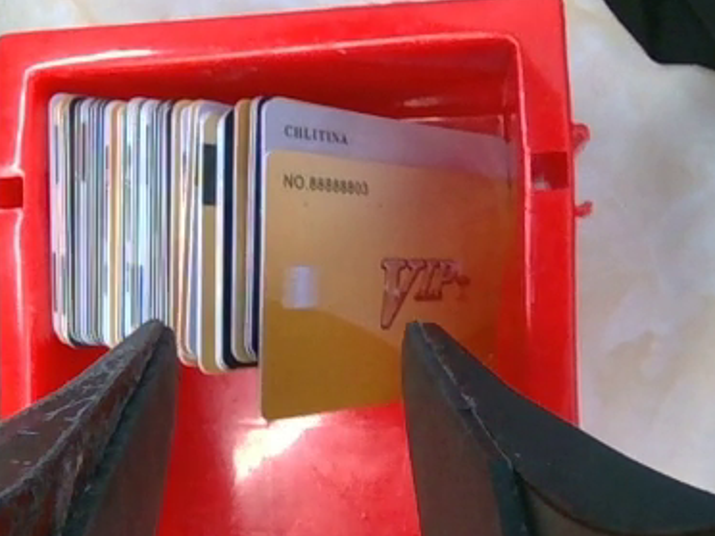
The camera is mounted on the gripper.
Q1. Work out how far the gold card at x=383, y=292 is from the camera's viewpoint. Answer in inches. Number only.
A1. 7.2

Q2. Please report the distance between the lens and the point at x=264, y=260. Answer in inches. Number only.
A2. 6.5

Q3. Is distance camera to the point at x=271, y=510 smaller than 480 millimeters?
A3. yes

